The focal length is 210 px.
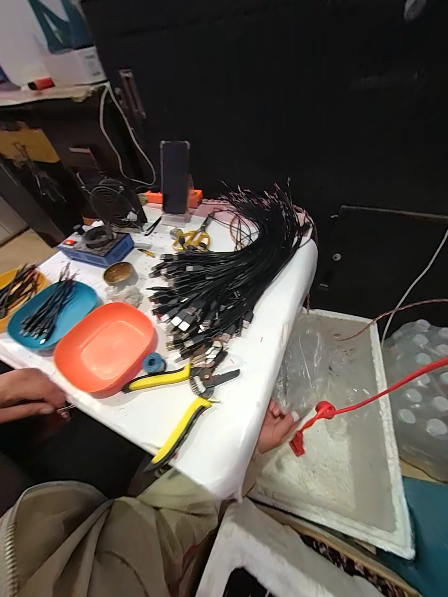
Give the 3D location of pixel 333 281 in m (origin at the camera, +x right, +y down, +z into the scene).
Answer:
(0.368, -0.059, 0.695)

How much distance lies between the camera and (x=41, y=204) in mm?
1074

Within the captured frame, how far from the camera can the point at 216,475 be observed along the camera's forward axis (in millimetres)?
245

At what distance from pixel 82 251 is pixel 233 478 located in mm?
511

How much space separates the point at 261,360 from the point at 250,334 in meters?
0.048

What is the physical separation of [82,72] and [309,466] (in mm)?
1219

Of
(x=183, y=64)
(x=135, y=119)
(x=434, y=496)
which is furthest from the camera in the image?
(x=135, y=119)

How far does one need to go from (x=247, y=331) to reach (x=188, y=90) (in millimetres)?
600

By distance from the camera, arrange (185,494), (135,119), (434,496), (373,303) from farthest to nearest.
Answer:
(373,303), (135,119), (434,496), (185,494)

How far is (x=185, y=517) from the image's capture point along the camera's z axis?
29.3 cm

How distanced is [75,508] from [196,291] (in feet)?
0.994

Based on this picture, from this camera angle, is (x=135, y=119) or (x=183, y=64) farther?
(x=135, y=119)

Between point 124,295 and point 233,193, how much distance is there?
1.365 ft

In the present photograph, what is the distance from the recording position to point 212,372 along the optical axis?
1.031ft

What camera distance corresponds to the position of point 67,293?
42.3cm

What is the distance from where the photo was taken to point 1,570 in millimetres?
124

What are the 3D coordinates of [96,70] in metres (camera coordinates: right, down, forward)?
(-0.300, -0.537, 0.486)

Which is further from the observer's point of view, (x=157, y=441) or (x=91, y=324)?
(x=91, y=324)

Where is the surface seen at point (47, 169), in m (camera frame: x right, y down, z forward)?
(-0.712, -0.518, 0.833)

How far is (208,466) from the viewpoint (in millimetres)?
251

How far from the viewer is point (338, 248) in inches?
24.47

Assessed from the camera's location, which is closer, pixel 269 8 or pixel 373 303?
pixel 269 8

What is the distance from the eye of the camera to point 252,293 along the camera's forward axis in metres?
0.385
